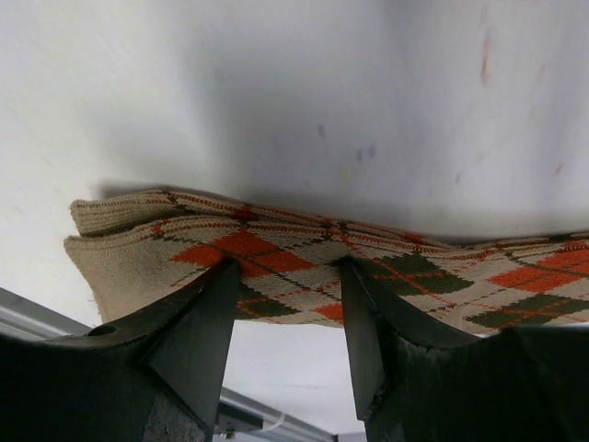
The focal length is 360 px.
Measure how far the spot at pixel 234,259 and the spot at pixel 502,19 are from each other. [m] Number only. 0.110
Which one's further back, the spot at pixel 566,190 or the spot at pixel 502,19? spot at pixel 566,190
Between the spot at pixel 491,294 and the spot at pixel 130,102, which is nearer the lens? spot at pixel 130,102
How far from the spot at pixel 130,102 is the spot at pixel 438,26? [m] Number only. 0.080
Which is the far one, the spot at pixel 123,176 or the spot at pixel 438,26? spot at pixel 123,176
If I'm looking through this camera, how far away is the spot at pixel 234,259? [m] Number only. 0.139
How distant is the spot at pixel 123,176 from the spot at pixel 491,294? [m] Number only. 0.161
